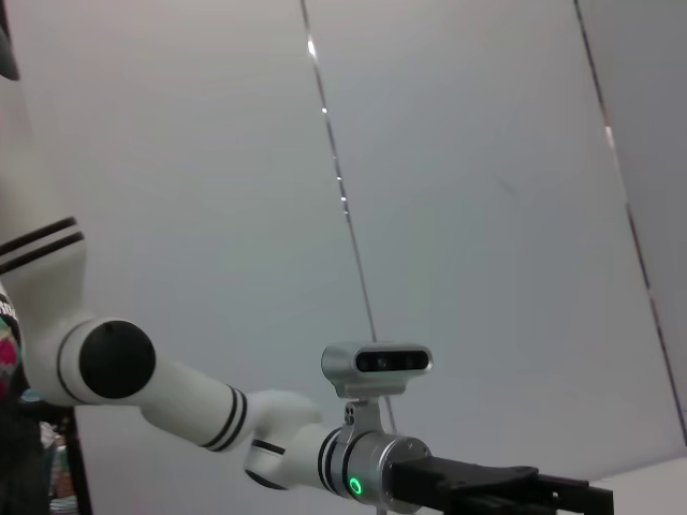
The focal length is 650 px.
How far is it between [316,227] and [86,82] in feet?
1.118

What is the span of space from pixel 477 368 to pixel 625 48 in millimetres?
473

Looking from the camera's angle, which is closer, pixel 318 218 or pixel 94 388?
pixel 94 388

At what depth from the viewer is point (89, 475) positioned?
2.617 ft

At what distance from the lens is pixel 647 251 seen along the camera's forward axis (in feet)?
3.027

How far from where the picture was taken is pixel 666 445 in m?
0.929

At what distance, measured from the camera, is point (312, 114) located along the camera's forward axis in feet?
2.861

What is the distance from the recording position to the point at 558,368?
2.991ft

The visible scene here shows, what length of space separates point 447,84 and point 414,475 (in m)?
0.598

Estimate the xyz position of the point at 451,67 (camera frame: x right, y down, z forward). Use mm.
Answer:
(139, -267, 906)

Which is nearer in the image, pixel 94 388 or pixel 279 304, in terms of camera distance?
pixel 94 388

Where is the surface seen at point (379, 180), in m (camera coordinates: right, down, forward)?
(0.039, -0.107, 0.884)

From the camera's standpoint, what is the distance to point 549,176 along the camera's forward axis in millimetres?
923

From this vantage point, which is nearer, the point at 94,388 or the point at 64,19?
the point at 94,388

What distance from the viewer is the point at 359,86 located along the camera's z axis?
2.901 feet

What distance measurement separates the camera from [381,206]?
88.3cm

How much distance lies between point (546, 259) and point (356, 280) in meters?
0.273

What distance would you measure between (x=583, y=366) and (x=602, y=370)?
29 mm

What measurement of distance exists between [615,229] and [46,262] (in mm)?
751

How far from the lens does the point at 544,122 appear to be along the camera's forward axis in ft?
3.034

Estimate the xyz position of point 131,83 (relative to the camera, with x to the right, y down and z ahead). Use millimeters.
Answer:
(-279, -224, 834)
